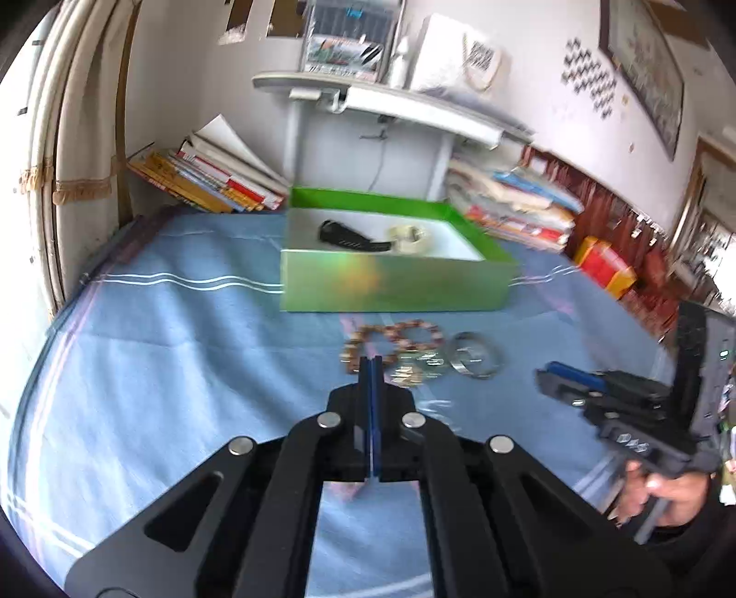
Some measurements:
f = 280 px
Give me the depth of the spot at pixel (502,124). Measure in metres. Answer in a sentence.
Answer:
The distance between the lens and the spot at pixel (502,124) is 0.362 metres.
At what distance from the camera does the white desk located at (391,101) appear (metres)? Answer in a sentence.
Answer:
The white desk located at (391,101) lies at roughly 0.296 metres from the camera.
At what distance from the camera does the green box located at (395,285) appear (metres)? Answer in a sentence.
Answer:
The green box located at (395,285) sits 0.289 metres from the camera.
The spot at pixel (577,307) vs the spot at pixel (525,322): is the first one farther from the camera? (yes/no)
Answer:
yes
